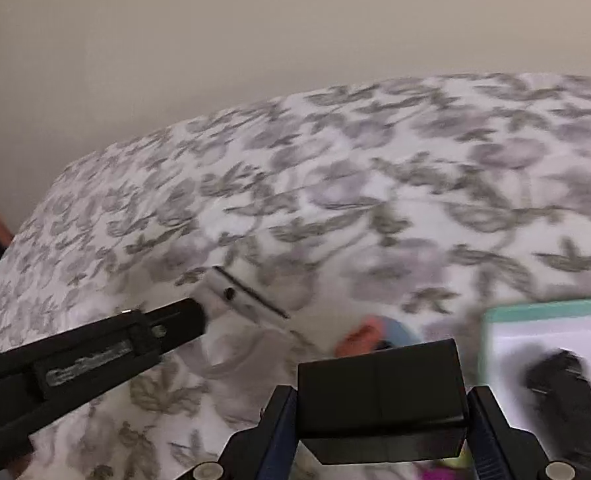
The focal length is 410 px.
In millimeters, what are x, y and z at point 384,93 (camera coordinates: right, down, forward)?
(96, -172, 439)

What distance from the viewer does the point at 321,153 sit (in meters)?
0.403

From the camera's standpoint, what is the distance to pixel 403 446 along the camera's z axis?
105 mm

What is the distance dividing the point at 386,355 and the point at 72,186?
750 mm

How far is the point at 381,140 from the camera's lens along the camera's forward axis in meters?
0.379

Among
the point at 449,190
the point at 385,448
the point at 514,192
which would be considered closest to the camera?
the point at 385,448

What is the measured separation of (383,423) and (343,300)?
173 millimetres

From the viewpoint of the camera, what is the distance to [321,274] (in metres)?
0.297

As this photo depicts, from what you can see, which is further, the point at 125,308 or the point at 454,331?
the point at 125,308

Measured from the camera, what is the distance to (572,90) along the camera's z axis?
0.334 meters

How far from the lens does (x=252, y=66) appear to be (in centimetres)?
53.1

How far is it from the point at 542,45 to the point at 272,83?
35.2 cm

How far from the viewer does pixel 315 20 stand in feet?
1.483

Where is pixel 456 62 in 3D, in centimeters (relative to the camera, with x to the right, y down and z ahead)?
(17.7, -21.5, 41.6)

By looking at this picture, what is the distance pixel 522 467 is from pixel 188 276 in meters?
0.330

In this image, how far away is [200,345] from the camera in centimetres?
30.1

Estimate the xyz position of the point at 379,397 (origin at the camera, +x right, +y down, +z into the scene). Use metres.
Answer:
(0.023, 0.044, 0.106)

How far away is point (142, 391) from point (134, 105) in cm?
54.6

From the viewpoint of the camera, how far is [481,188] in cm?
28.9

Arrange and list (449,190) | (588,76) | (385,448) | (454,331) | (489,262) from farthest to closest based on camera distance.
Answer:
(588,76), (449,190), (489,262), (454,331), (385,448)

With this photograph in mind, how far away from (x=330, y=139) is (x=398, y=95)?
96mm

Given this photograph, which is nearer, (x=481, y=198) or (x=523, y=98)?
(x=481, y=198)

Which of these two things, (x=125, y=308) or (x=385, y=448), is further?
(x=125, y=308)
